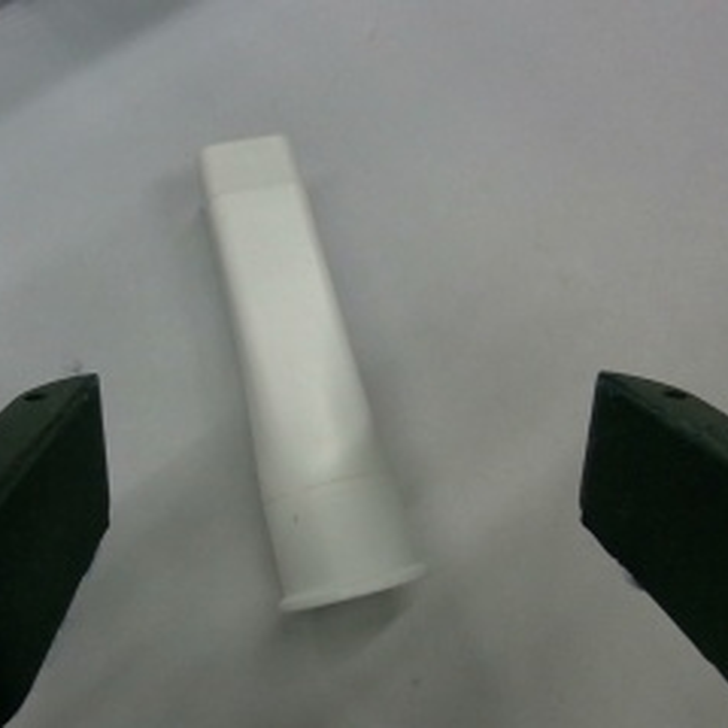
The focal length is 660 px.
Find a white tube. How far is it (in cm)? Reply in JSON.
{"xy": [307, 380], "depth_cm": 11.6}
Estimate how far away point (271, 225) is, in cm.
12.6
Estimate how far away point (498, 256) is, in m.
0.151
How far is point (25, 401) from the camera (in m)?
0.087
